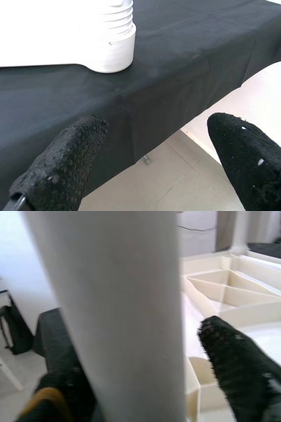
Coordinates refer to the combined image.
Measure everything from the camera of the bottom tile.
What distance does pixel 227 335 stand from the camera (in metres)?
0.08

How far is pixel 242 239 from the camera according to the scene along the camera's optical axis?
0.43 meters

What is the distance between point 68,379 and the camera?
59 mm

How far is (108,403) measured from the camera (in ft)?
0.20

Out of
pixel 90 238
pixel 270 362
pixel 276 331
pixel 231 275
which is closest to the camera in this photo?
pixel 90 238

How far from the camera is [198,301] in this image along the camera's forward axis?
0.28 m

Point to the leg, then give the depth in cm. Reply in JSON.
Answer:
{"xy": [118, 312], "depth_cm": 5.0}

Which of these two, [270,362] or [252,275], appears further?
[252,275]

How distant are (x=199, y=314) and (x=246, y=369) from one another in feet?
0.66

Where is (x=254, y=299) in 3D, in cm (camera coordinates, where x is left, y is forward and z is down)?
(-16.0, 24.8, -2.1)

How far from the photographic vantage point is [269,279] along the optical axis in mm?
307

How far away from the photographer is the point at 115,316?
0.165 ft

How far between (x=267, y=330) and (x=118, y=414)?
9.08 inches

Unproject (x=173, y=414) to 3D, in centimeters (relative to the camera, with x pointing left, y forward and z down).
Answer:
(-1.4, 7.1, 4.0)

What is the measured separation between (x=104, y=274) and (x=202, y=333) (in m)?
0.06

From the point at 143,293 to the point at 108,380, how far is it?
3.0 centimetres

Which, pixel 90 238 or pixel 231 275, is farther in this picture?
pixel 231 275

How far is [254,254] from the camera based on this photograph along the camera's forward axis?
0.40 metres
